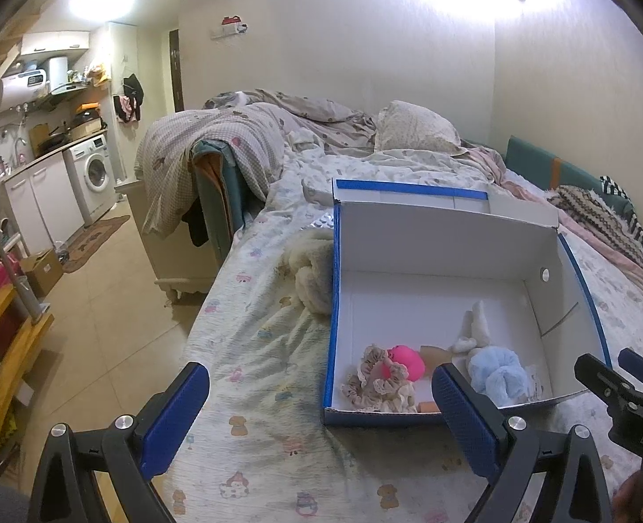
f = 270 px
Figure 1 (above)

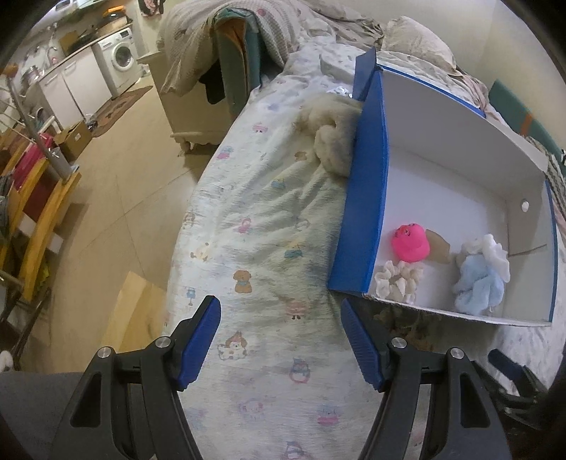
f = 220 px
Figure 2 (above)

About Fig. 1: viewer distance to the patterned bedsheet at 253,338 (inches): 13.6
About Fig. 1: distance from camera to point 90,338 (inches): 34.8
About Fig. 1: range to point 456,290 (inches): 14.5
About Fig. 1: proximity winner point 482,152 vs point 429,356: point 429,356
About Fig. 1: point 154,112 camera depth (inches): 105.7
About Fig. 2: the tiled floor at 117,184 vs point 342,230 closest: point 342,230
